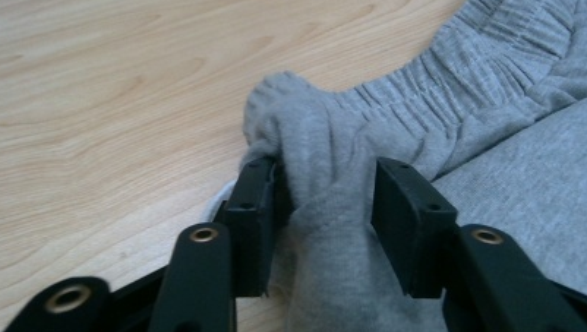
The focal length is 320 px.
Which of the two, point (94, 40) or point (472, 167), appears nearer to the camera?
point (472, 167)

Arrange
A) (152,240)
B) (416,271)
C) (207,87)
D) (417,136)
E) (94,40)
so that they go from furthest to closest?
(94,40), (207,87), (417,136), (152,240), (416,271)

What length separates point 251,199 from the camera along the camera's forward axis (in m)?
0.080

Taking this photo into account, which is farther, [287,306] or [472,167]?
[472,167]

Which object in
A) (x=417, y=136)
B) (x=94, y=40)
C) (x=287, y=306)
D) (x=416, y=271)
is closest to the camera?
(x=416, y=271)

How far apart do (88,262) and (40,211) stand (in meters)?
0.043

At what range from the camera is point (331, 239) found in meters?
0.101

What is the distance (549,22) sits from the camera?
208mm

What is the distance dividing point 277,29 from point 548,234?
20.0 cm

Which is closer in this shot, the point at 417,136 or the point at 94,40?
the point at 417,136

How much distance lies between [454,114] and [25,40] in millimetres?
299

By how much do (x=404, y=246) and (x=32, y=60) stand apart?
0.881 ft

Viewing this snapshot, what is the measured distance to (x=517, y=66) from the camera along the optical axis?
195 mm

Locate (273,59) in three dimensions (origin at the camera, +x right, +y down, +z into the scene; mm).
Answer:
(-14, -72, 215)

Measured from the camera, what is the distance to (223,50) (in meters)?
0.220

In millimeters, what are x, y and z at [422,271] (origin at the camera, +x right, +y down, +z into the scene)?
(31, 25, 76)

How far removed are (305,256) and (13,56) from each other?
10.09 inches

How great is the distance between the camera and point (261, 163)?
10.7 cm

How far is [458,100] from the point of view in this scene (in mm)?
188

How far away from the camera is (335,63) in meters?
0.211

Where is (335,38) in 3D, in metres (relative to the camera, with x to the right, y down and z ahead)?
(0.030, -0.090, 0.224)

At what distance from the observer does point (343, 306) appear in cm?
9.0

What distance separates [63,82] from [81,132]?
0.158ft
